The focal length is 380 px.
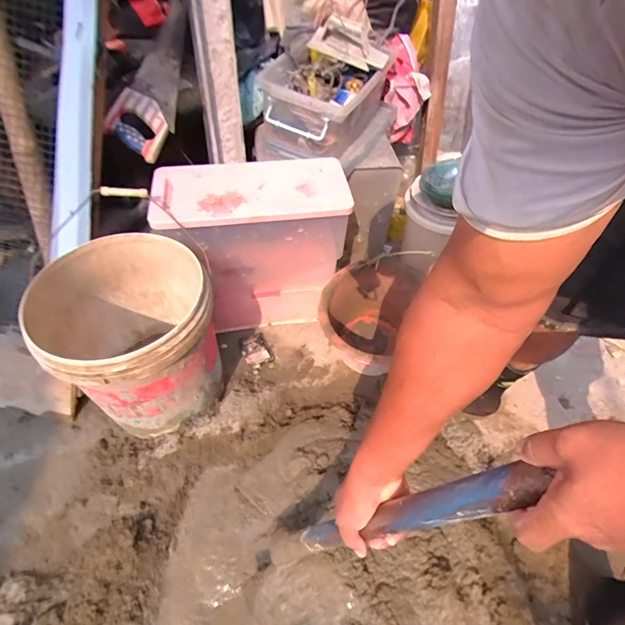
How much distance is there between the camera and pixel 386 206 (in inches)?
41.59

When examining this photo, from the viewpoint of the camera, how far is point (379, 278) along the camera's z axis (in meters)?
0.967

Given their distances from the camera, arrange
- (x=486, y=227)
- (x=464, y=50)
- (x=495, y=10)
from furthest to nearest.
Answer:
(x=464, y=50)
(x=486, y=227)
(x=495, y=10)

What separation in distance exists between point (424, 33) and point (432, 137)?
1.001 feet

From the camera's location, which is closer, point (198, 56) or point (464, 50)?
point (198, 56)

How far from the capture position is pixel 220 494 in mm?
790

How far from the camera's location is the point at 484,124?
9.56 inches

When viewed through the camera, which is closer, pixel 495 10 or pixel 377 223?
pixel 495 10

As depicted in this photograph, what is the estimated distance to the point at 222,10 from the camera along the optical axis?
79.2 cm

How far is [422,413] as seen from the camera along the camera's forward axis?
0.377 metres

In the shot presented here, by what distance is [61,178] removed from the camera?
82.9cm

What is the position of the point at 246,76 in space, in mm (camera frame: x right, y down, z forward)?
(-167, -591, 956)

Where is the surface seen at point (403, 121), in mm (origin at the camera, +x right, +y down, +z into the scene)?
(257, -540, 1077)

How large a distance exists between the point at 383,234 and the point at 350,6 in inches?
22.49

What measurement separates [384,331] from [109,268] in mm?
700

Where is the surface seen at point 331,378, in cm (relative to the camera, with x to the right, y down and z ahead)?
(4.8, 17.0, 98.5)

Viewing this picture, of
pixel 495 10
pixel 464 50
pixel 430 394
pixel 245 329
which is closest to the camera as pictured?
pixel 495 10

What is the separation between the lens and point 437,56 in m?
1.034

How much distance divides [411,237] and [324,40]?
2.012ft

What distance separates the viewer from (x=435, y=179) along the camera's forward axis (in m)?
1.014

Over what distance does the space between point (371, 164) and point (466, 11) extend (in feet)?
2.574

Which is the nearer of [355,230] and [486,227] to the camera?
[486,227]

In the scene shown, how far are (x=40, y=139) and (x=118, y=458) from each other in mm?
678
